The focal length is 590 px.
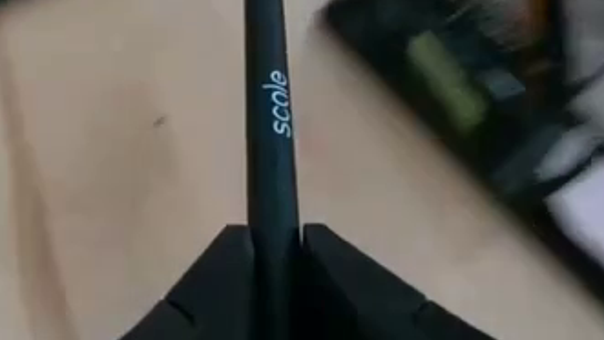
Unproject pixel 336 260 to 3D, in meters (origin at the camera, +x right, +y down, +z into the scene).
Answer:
(0.005, 0.013, 0.090)

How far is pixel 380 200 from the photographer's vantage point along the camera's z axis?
23.0 cm

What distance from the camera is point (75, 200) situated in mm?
165

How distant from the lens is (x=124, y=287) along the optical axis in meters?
0.16

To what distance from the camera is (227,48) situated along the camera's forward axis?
237 millimetres

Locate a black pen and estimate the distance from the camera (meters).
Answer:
[265,147], 0.114 meters

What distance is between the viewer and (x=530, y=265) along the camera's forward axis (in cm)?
25.0

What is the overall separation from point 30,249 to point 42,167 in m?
0.03

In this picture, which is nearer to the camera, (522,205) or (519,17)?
(522,205)

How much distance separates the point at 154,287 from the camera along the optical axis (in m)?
0.16

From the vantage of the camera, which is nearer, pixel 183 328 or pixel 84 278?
pixel 183 328

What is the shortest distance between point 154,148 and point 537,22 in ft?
0.60

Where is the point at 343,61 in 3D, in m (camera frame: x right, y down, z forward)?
(0.018, -0.049, 0.271)

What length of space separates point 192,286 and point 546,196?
21.4 cm

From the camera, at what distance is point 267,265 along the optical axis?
97 mm

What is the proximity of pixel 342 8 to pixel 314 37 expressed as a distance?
0.058 ft

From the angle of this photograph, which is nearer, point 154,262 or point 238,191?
point 154,262

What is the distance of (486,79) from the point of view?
0.810 feet
